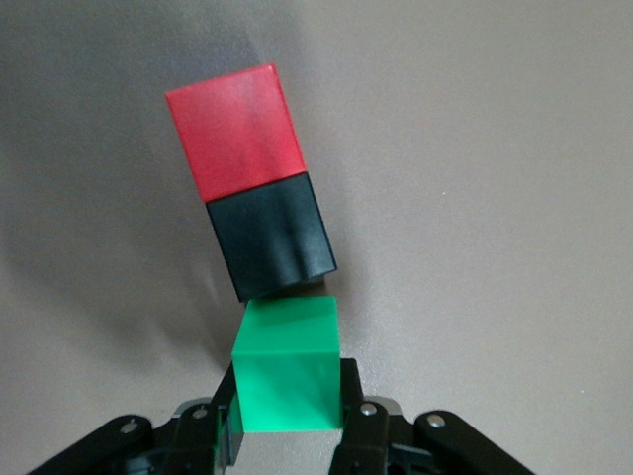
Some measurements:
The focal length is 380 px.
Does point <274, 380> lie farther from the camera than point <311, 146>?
No.
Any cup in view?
No.
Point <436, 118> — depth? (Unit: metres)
0.162 m.
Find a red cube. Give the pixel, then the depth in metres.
<236, 131>, 0.114 m
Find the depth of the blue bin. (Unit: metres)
Not visible.
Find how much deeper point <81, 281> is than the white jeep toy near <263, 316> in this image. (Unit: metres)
No white jeep toy in view.
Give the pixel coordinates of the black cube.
<272, 234>
